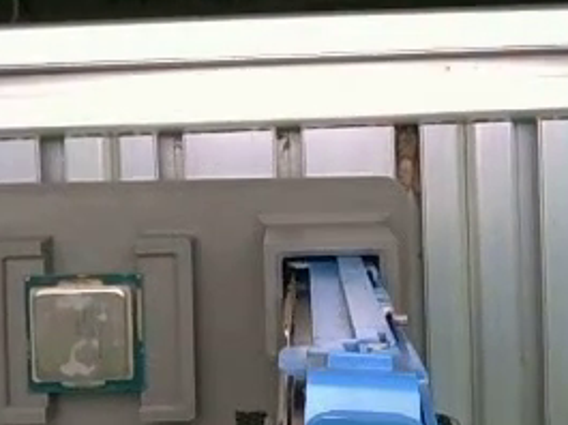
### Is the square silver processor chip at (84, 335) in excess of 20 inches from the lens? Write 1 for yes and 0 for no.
0

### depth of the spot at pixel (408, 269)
Looks like 0.285 metres.

